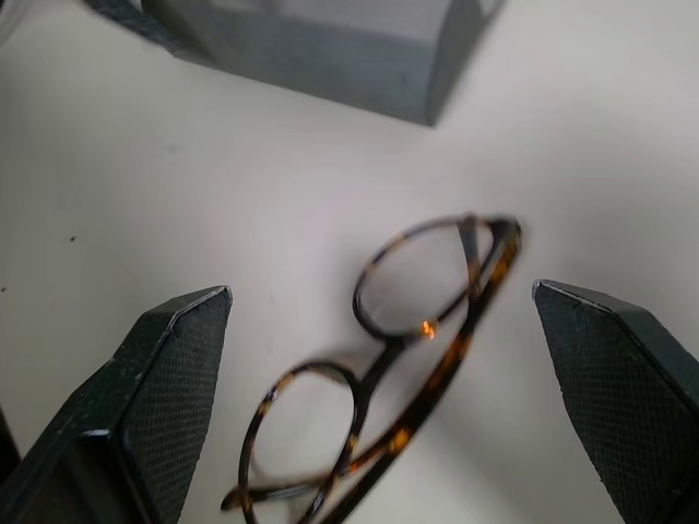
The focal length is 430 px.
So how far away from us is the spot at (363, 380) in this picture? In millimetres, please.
around 141 millimetres
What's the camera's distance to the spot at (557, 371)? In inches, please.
around 3.6 inches
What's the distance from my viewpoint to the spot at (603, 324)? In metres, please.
around 0.076 metres
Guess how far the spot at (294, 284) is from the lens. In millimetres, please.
around 162 millimetres
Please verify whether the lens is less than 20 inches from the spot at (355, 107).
yes
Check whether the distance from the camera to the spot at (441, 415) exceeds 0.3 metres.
no
